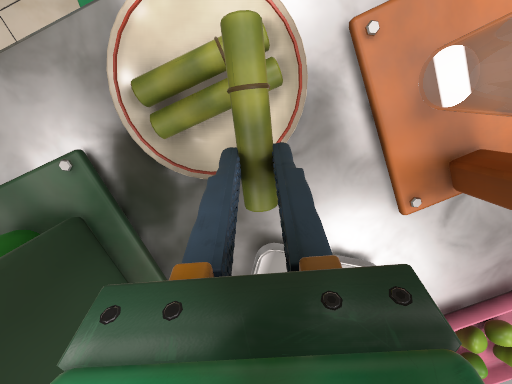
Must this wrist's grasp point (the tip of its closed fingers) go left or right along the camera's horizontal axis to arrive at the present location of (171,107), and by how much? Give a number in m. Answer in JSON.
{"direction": "left", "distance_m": 0.070}

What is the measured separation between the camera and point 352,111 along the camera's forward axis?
0.24 meters

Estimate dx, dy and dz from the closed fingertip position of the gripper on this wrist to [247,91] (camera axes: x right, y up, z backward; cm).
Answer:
(-0.5, 3.3, 2.7)

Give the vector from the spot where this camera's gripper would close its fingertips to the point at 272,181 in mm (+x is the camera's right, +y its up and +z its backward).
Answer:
(10, -17, 6)

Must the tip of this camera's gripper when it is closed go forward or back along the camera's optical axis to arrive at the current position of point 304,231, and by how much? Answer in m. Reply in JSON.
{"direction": "back", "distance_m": 0.078}

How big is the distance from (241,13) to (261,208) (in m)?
0.11

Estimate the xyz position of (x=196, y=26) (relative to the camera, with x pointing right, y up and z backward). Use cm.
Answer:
(-5.1, 14.2, -21.0)

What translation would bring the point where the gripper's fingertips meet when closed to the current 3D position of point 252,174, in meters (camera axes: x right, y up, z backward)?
(-0.003, -0.013, 0.012)

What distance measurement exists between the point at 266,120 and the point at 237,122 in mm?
18

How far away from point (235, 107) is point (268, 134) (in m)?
0.03

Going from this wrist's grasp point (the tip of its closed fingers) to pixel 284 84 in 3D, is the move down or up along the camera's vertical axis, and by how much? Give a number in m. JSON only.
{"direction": "up", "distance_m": 0.072}

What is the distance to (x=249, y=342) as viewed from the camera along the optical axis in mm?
50

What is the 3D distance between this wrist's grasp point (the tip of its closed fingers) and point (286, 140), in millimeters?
70

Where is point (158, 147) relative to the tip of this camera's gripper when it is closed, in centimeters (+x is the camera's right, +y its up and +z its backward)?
(-9.1, 1.7, -6.1)

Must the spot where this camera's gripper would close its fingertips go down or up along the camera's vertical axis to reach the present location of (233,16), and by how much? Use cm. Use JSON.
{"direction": "up", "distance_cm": 6.8}

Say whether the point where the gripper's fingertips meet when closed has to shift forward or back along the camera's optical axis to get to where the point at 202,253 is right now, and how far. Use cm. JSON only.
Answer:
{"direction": "back", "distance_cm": 8.2}

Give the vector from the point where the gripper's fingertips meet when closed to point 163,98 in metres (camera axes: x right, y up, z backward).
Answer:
(-0.078, 0.054, -0.038)

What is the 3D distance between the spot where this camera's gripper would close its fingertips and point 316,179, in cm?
11.2

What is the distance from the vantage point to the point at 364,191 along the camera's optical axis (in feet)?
0.87

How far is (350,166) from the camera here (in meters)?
0.26
